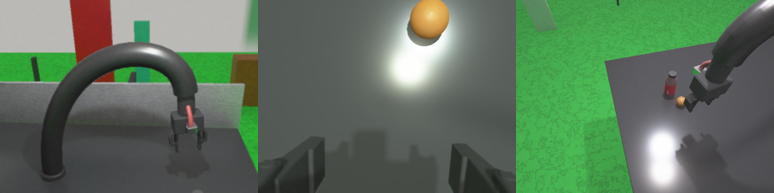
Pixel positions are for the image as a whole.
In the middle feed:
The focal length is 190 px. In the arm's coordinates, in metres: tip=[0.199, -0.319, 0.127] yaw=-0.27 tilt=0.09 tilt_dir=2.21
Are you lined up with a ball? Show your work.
Ball: at (429, 18)
Spot straight below the gripper: (397, 112)
Gap right in the image ≈ 0.027 m
Gap up in the image ≈ 0.099 m
Image right, in the arm's axes = (cos(yaw), sin(yaw)) = (cos(-0.27), sin(-0.27)) = (0.964, -0.267)
Image up, in the arm's axes = (-sin(yaw), cos(yaw)) = (0.267, 0.964)
Move = gap right × image right + gap up × image up = 0.027 × (0.964, -0.267) + 0.099 × (0.267, 0.964) = (0.052, 0.088) m
New position = tip + move = (0.199, -0.319) + (0.052, 0.088) = (0.251, -0.231) m
Distance to move = √(0.052² + 0.088²) = 0.102 m
Lined up (within 0.02 m)? 0.102 ≥ 0.02, so no
